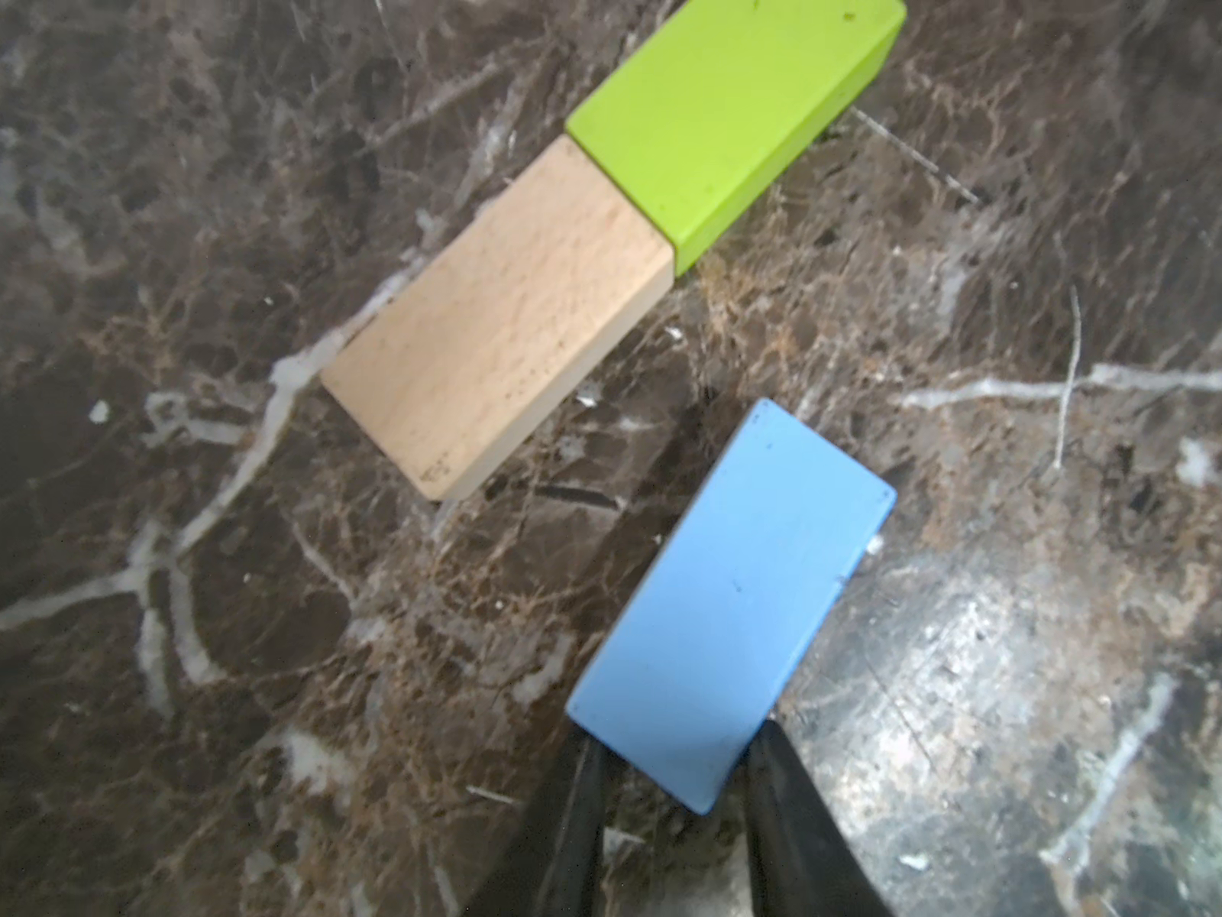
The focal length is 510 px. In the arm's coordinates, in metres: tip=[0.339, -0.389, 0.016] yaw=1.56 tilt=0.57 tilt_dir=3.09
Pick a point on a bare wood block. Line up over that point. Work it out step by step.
Bare wood block: at (501, 325)
Spot straight below the gripper: (672, 748)
Offset right in the image ≈ -0.030 m
Offset up in the image ≈ 0.072 m
Image right, in the arm's axes = (cos(yaw), sin(yaw)) = (cos(1.56), sin(1.56)) = (0.011, 1.000)
Image up, in the arm's axes = (-sin(yaw), cos(yaw)) = (-1.000, 0.011)
Move = offset right · image right + offset up · image up = -0.030 · (0.011, 1.000) + 0.072 · (-1.000, 0.011) = (-0.072, -0.029) m
Goal = tip + move = (0.339, -0.389) + (-0.072, -0.029) = (0.267, -0.418) m
Distance to move = √((-0.072)² + (-0.029)²) = 0.078 m
Lined up to begin with (within 0.02 m)? 0.078 ≥ 0.02, so no
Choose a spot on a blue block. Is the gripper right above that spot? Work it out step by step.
Blue block: at (730, 604)
Spot straight below the gripper: (672, 748)
Offset right in the image ≈ 0.010 m
Offset up in the image ≈ 0.027 m
Image right, in the arm's axes = (cos(yaw), sin(yaw)) = (cos(1.56), sin(1.56)) = (0.011, 1.000)
Image up, in the arm's axes = (-sin(yaw), cos(yaw)) = (-1.000, 0.011)
Move = offset right · image right + offset up · image up = 0.010 · (0.011, 1.000) + 0.027 · (-1.000, 0.011) = (-0.027, 0.010) m
Goal = tip + move = (0.339, -0.389) + (-0.027, 0.010) = (0.312, -0.379) m
Distance to move = √((-0.027)² + 0.010²) = 0.029 m
Lined up (within 0.02 m)? 0.029 ≥ 0.02, so no
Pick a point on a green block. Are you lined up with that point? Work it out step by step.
Green block: at (730, 111)
Spot straight below the gripper: (672, 748)
Offset right in the image ≈ 0.011 m
Offset up in the image ≈ 0.108 m
Image right, in the arm's axes = (cos(yaw), sin(yaw)) = (cos(1.56), sin(1.56)) = (0.011, 1.000)
Image up, in the arm's axes = (-sin(yaw), cos(yaw)) = (-1.000, 0.011)
Move = offset right · image right + offset up · image up = 0.011 · (0.011, 1.000) + 0.108 · (-1.000, 0.011) = (-0.108, 0.012) m
Goal = tip + move = (0.339, -0.389) + (-0.108, 0.012) = (0.231, -0.377) m
Distance to move = √((-0.108)² + 0.012²) = 0.109 m
Lined up (within 0.02 m)? 0.109 ≥ 0.02, so no
